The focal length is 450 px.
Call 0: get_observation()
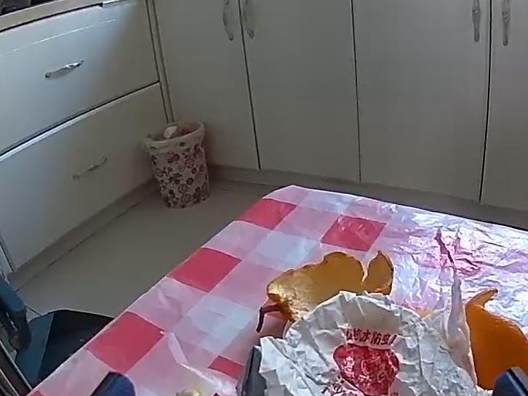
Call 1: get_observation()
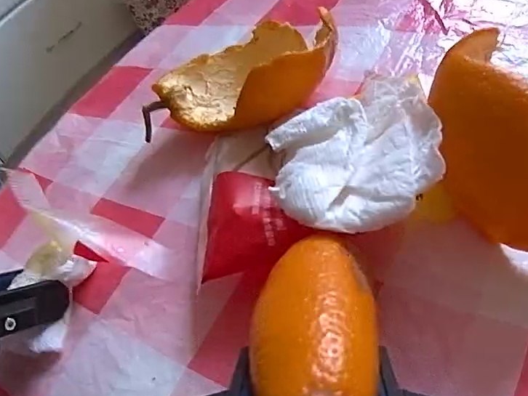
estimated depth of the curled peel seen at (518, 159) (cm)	12.6
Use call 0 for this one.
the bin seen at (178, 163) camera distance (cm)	140.2
